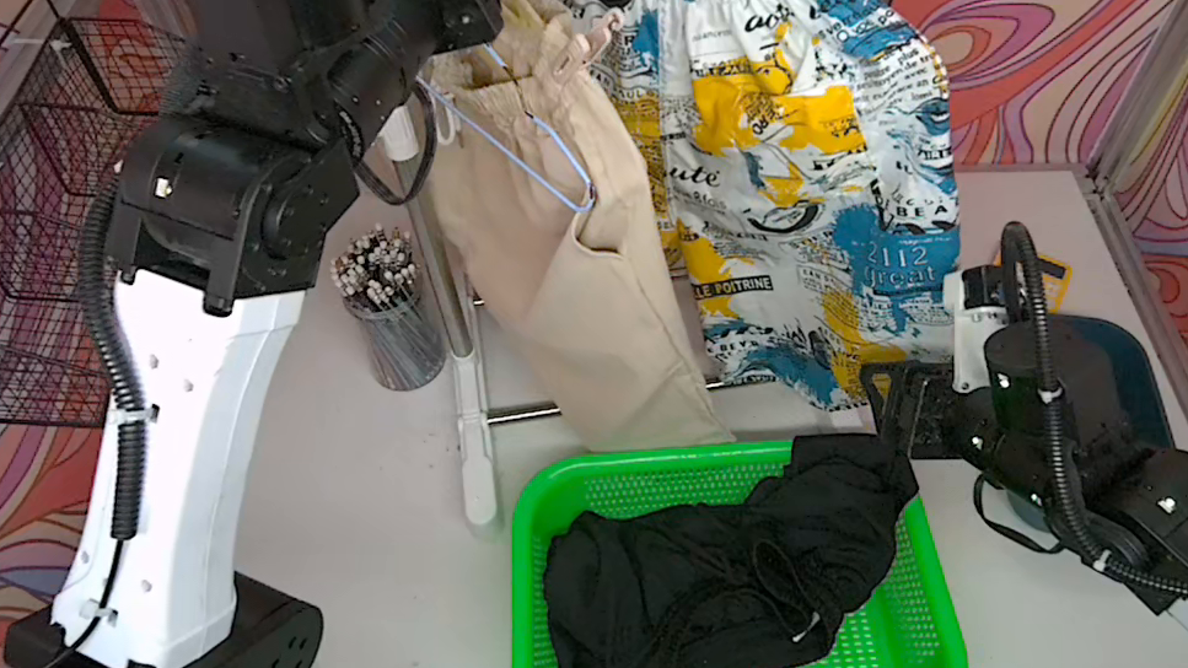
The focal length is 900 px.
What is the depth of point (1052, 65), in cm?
114.3
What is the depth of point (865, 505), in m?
0.797
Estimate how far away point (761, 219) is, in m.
0.796
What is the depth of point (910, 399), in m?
0.656
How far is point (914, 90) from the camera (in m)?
0.632
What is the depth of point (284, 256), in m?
0.383
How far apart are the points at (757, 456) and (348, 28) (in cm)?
59.5
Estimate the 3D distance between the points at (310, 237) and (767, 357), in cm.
62.7
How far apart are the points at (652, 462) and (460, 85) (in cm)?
39.7
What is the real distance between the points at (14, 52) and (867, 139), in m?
0.741
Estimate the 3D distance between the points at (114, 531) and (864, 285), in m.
0.575
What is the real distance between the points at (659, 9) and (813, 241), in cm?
25.3
